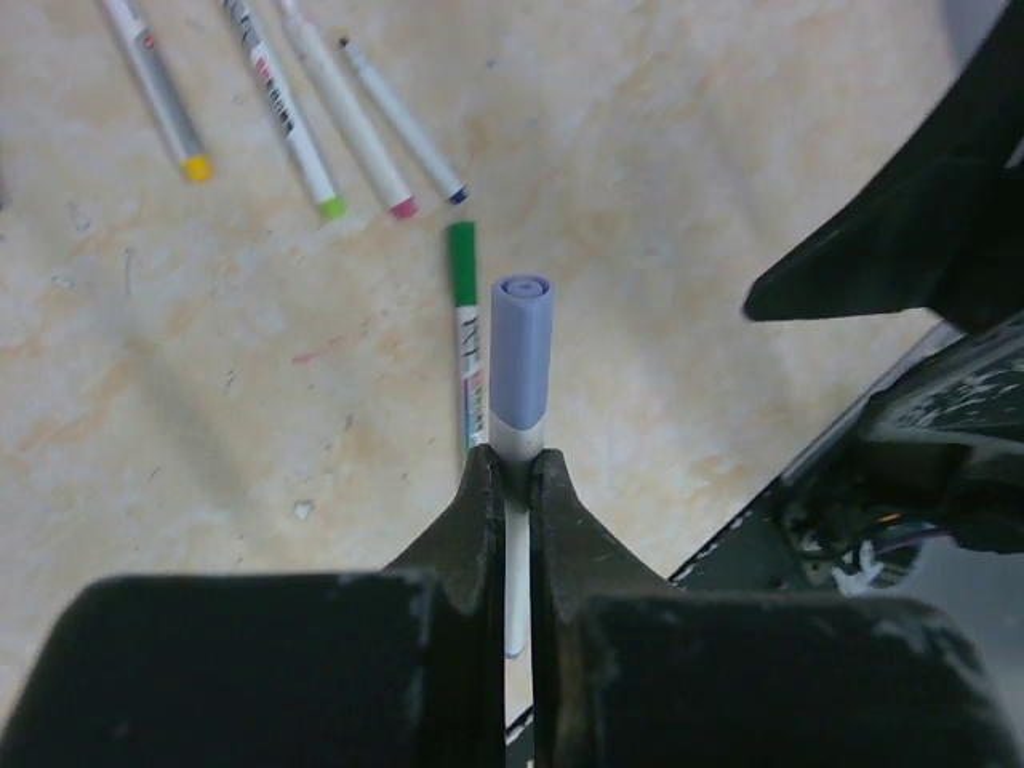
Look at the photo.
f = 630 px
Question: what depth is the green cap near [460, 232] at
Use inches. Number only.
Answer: 11.7

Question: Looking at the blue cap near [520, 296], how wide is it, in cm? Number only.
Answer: 1.1

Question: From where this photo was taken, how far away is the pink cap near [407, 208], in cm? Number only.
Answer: 28.7

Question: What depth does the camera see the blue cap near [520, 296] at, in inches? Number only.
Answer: 4.5

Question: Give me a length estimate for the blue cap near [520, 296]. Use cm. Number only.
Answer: 3.1

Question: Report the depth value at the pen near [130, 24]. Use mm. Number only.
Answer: 232

